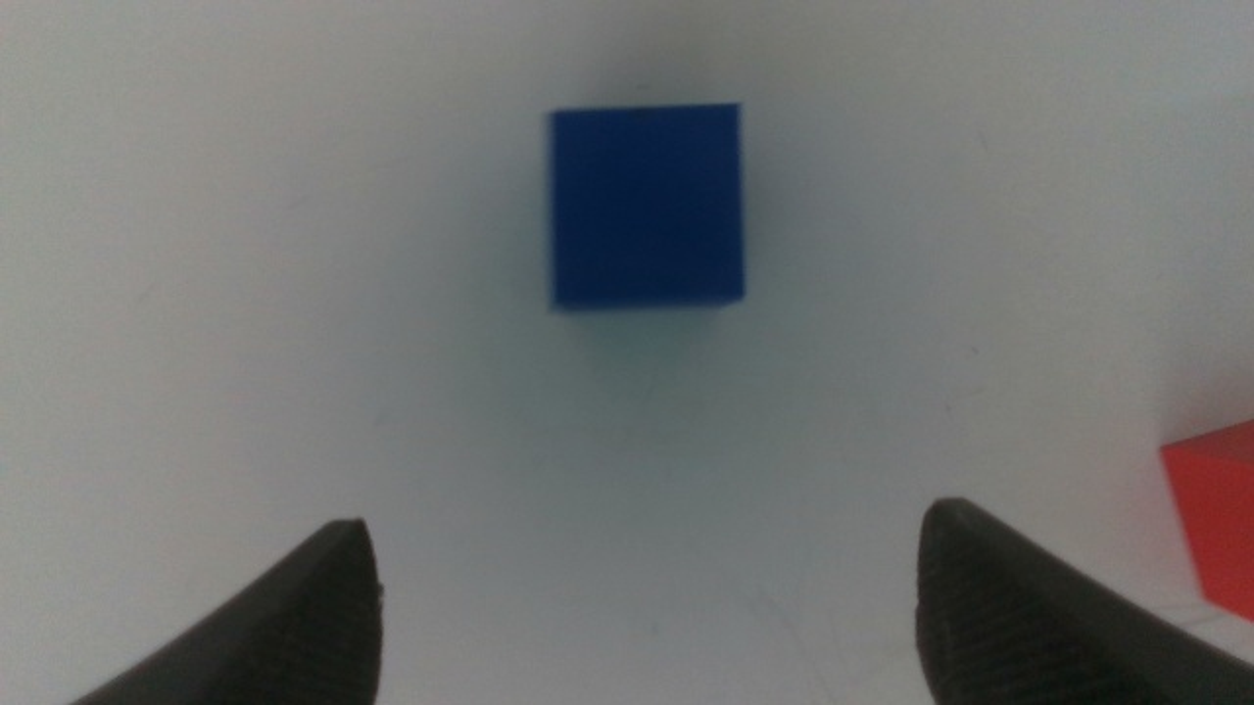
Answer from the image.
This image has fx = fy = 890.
**Estimate the blue cube at (x=647, y=159)'s real width, not how big it looks in the image. Use cm. Leave out the unit.**
5.0

**How far away from the viewer does the blue cube at (x=647, y=159) sit, in cm? Leave out the unit.**
23.3

